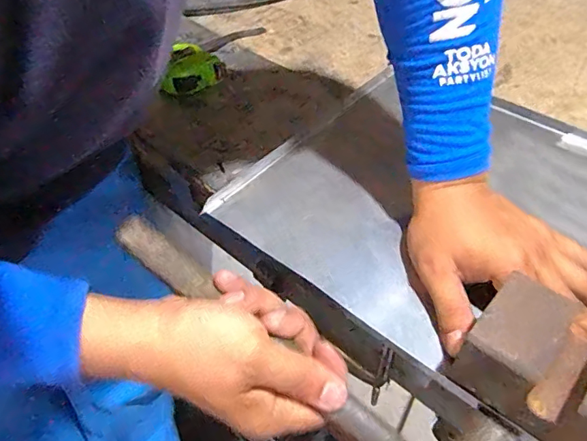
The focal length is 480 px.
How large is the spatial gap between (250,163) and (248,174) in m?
0.02

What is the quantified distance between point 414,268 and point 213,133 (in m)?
0.26

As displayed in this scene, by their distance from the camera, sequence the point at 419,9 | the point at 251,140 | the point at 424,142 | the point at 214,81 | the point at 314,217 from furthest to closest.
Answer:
the point at 214,81, the point at 251,140, the point at 314,217, the point at 424,142, the point at 419,9

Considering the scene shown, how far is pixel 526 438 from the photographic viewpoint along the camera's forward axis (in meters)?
0.28

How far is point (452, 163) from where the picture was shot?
1.178 ft

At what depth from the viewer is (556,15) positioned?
67.2 centimetres

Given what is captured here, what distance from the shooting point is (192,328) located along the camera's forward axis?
0.880 ft

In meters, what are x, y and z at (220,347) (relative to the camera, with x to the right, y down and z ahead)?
(-0.040, 0.070, 0.261)

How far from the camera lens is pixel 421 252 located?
1.162ft

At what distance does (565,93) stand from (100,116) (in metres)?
0.49

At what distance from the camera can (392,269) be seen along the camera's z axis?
15.00 inches

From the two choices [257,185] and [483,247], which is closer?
[483,247]

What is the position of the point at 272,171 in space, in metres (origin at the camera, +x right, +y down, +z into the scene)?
(-0.020, -0.046, 0.460)

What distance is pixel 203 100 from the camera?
1.776ft

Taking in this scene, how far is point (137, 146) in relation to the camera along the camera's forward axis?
513mm

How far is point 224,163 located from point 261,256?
130 millimetres

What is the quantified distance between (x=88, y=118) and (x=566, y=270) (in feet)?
1.13

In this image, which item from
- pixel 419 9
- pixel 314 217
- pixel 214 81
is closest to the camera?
pixel 419 9

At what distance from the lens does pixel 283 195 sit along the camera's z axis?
439mm

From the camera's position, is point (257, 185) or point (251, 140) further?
point (251, 140)

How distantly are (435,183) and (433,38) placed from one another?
4.00 inches

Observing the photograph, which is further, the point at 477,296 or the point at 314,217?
the point at 314,217

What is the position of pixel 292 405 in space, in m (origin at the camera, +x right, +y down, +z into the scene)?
(-0.001, 0.113, 0.287)
